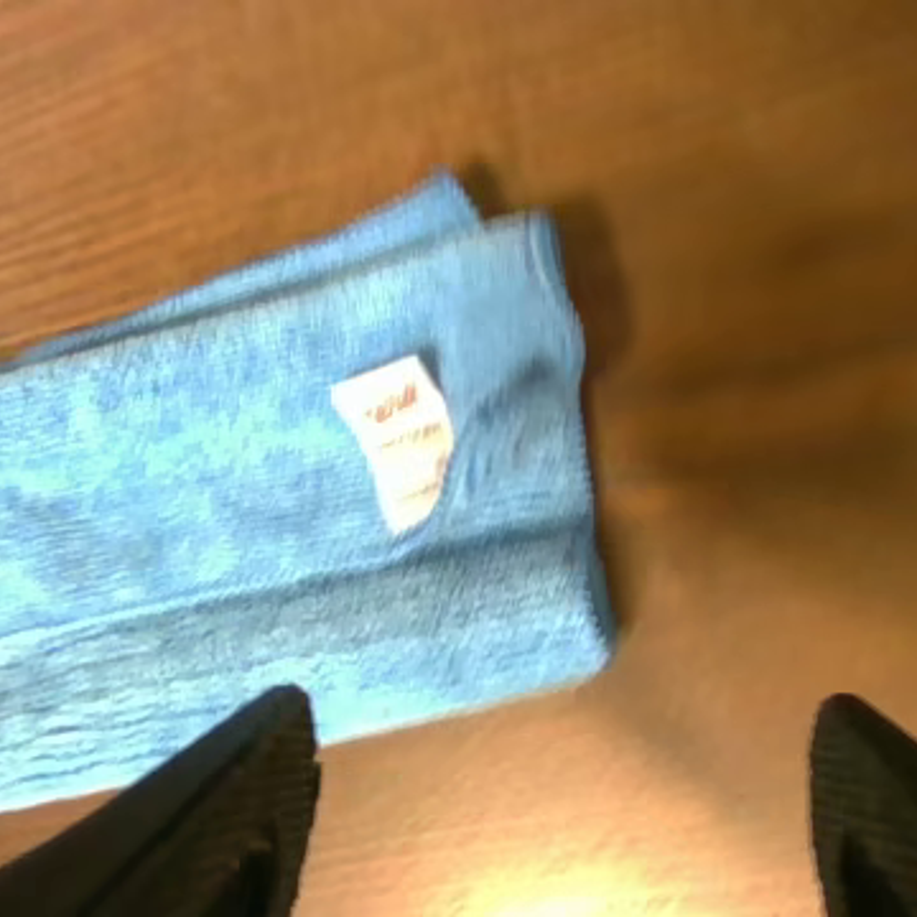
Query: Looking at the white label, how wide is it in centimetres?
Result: Around 2.1 centimeters.
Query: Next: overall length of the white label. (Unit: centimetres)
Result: Around 3.3 centimeters.
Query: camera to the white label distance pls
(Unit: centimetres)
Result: Around 18.4 centimeters.
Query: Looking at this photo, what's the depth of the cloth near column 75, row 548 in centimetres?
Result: Around 20.1 centimeters.
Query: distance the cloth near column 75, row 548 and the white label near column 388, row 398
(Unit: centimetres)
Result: Around 9.0 centimeters.
